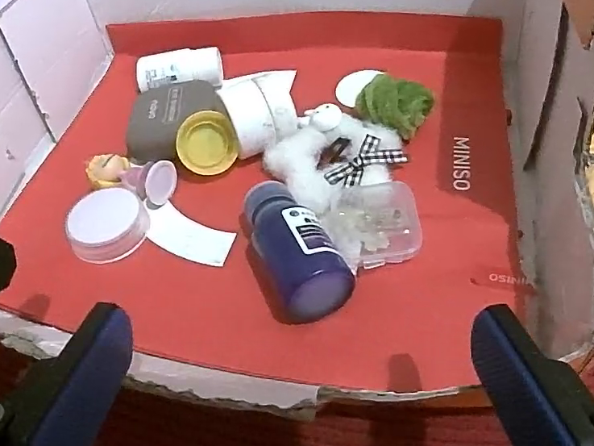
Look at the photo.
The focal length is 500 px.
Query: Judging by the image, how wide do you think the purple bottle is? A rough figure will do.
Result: 24mm
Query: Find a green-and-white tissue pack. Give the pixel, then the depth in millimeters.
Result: not in the image
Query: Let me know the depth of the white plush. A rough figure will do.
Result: 227mm
